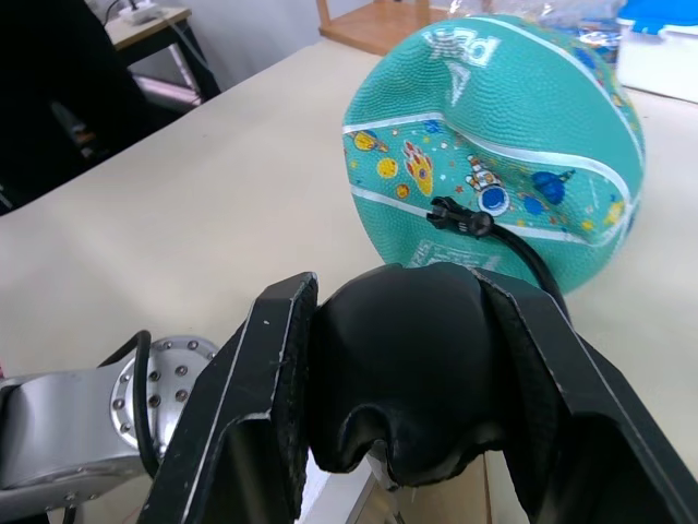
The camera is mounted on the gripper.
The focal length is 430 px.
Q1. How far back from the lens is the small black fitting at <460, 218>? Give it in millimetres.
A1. 237 millimetres

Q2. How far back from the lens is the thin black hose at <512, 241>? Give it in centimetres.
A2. 21.8 centimetres

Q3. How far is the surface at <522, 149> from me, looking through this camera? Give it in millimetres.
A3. 209 millimetres

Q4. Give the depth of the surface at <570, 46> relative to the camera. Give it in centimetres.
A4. 20.4 centimetres

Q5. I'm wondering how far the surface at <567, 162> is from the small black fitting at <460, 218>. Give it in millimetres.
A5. 60 millimetres

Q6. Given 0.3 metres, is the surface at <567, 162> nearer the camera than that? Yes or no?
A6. yes

